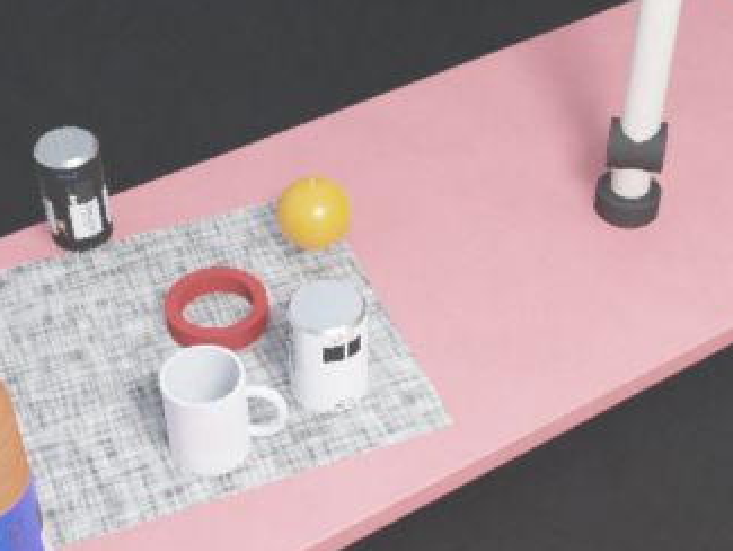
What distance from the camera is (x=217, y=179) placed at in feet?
5.015

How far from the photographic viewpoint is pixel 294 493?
3.924 ft

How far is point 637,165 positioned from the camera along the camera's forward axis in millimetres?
1411

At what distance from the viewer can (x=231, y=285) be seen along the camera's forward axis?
1.379m

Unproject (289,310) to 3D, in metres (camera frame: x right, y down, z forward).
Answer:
(-0.069, 0.032, 1.211)

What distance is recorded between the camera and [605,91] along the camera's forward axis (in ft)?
5.424

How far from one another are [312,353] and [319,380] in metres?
0.035

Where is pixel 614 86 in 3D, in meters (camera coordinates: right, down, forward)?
(0.307, -0.233, 1.660)

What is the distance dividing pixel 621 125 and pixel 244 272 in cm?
42.2

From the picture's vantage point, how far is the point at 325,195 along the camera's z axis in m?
1.393

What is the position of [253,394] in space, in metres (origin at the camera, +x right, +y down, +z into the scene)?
(-0.100, 0.105, 1.180)

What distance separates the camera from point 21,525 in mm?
1011

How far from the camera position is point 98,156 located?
4.522ft

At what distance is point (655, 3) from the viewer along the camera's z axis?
4.277ft
